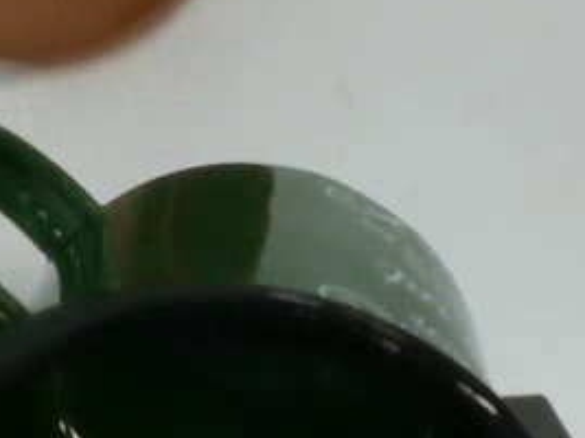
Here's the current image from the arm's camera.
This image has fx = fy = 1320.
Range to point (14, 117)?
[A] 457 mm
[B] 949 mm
[A] 457 mm
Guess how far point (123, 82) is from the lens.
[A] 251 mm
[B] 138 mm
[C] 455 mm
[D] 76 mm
[C] 455 mm
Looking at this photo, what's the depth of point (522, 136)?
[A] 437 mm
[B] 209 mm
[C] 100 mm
[A] 437 mm
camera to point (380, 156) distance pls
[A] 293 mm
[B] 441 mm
[B] 441 mm
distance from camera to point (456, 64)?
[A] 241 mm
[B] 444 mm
[B] 444 mm
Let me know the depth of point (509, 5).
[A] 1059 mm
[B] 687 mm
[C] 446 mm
[C] 446 mm
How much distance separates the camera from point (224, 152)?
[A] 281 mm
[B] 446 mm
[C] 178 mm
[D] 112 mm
[B] 446 mm
